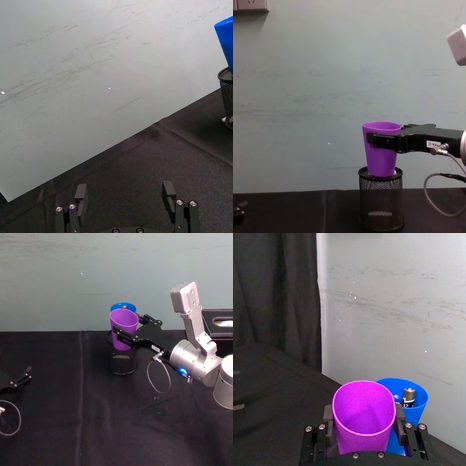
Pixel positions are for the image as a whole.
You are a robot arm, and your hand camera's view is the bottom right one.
| depth of the small brown-and-black cylinder @ 409,395 | 22.6 centimeters. |
| closer one (the surface at 396,252, the surface at 260,272) | The surface at 396,252. |
| point-to-point distance the surface at 435,312–the small brown-and-black cylinder @ 409,395 | 45.9 centimeters. |
| 3D distance between the surface at 260,272 and the surface at 249,411 | 53.9 centimeters. |
